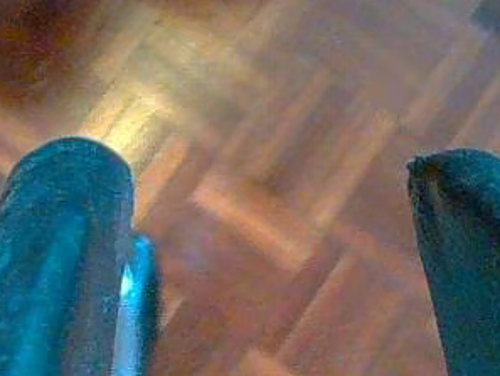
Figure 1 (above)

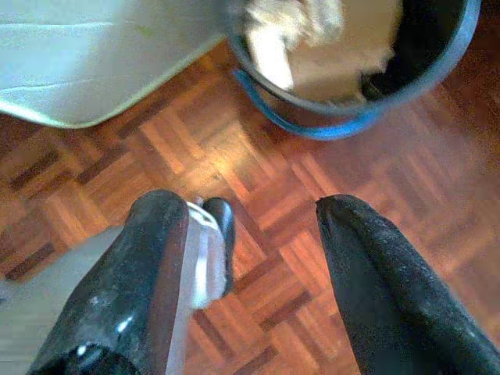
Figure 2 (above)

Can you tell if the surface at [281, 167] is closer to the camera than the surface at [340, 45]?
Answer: No
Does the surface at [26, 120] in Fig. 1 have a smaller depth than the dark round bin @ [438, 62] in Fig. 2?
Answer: No
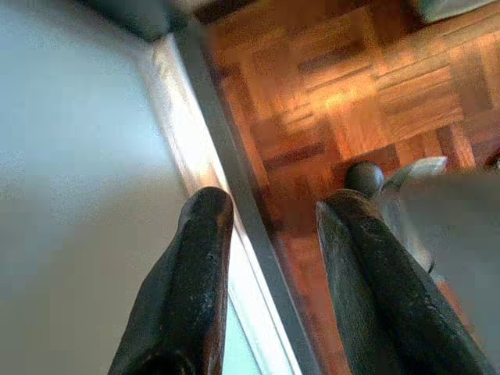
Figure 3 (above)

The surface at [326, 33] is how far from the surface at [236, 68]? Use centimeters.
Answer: 19.0
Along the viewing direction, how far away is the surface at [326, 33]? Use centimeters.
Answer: 60.5
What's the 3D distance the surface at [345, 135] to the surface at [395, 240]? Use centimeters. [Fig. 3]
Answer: 60.0
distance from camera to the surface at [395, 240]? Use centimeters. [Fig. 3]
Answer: 7.1
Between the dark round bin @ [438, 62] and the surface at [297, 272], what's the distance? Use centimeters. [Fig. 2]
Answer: 45.3
